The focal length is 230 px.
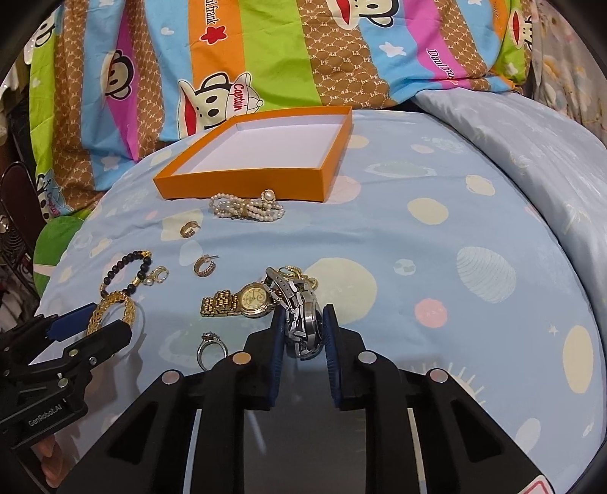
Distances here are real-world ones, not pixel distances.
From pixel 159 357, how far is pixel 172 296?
4.8 centimetres

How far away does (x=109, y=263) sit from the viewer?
195 mm

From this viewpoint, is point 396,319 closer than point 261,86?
Yes

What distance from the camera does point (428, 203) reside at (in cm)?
17.6

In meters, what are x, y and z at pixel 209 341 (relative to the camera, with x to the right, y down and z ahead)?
(-0.057, 0.051, 0.126)

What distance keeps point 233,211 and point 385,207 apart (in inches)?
5.00

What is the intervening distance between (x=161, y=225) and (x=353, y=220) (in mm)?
193

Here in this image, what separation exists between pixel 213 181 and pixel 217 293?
11.9 centimetres

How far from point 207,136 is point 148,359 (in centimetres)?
31.1

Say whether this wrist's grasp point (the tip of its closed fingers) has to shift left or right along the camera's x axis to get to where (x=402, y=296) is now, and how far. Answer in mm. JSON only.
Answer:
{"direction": "right", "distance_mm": 56}

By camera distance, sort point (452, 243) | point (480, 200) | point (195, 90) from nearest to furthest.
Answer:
point (452, 243) → point (480, 200) → point (195, 90)

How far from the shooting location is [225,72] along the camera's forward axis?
0.40 m

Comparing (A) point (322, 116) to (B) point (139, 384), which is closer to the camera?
(B) point (139, 384)

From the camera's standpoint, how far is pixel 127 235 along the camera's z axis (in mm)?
221

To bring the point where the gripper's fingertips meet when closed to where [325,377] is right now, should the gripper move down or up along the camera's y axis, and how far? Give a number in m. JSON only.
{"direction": "down", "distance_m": 0.024}

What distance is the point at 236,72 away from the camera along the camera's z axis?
0.40 metres

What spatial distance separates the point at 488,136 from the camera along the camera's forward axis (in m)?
0.20

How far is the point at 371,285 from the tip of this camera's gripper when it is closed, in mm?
43

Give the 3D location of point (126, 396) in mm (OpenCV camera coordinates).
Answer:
(-121, 96, 103)

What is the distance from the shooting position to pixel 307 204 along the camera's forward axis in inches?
7.65

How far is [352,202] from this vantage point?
0.618ft

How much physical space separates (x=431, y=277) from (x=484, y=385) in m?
0.07

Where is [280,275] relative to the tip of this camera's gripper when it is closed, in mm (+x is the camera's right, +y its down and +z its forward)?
(-15, -25, 4)

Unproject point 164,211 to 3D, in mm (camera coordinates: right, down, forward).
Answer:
(-161, -51, 233)

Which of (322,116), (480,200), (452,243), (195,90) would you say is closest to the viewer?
(452,243)

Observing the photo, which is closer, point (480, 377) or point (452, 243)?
point (480, 377)

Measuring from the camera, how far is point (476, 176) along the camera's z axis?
7.68 inches
